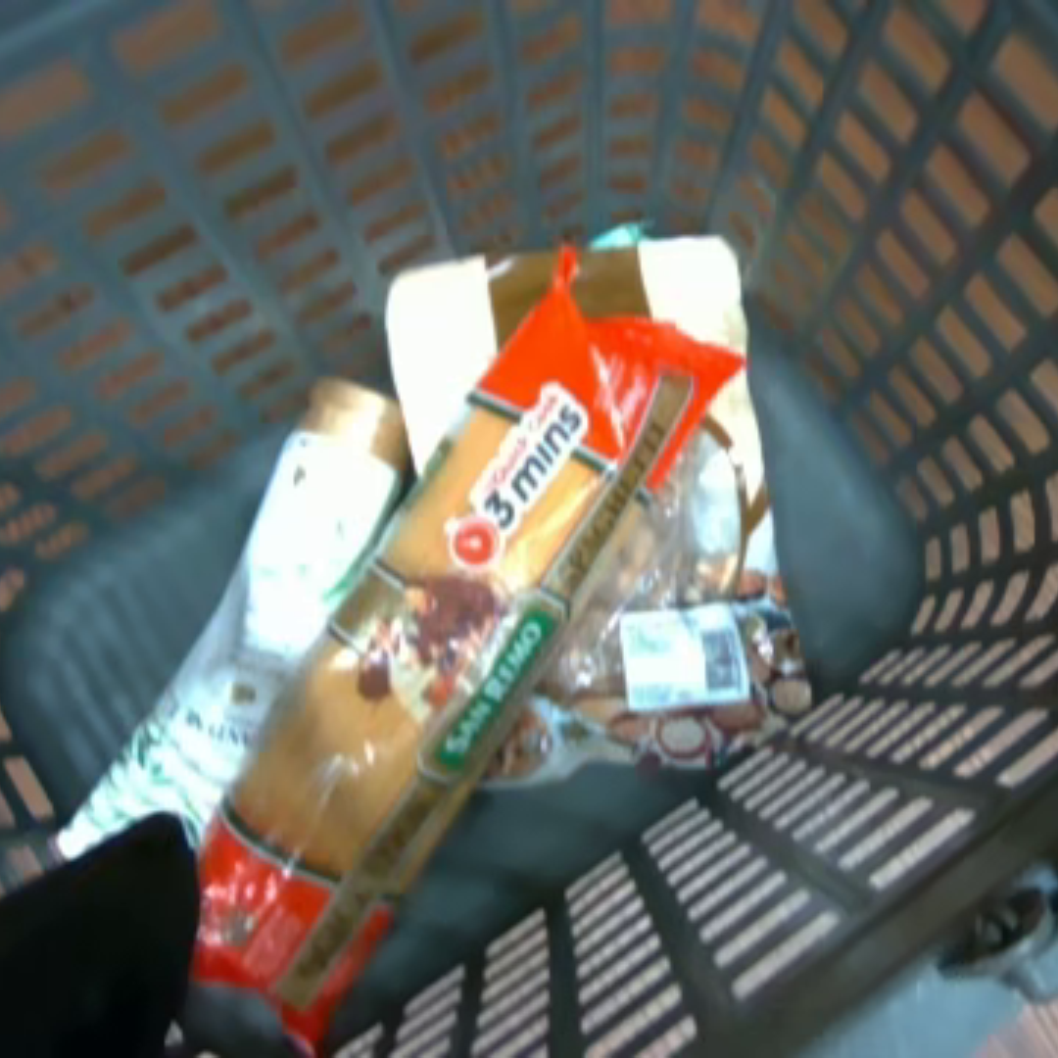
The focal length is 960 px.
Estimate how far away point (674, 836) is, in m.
0.348
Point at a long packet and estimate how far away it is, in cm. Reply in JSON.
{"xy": [395, 718], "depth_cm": 34.3}
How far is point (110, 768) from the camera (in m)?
0.389
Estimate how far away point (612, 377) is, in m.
0.351
